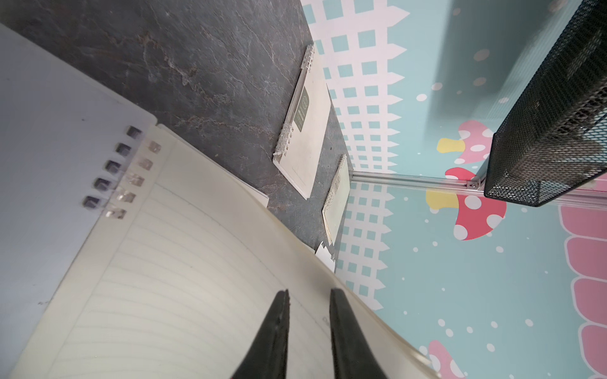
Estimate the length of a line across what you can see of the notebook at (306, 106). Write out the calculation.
Physical size ≈ 22.0 cm
Edges: (290, 183), (318, 54)
Size in the image = √((318 - 290)² + (183 - 54)²) = 132 px
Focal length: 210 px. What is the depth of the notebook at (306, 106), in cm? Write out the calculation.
Distance from the camera = focal length × physical size / size in the image = 210 × 22.0 / 132 = 35.0 cm
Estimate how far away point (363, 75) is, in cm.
46.0
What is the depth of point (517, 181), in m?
0.362
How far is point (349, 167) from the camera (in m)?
0.759
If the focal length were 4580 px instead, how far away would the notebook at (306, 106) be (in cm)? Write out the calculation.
Distance from the camera = focal length × physical size / size in the image = 4580 × 22.0 / 132 = 763.3 cm
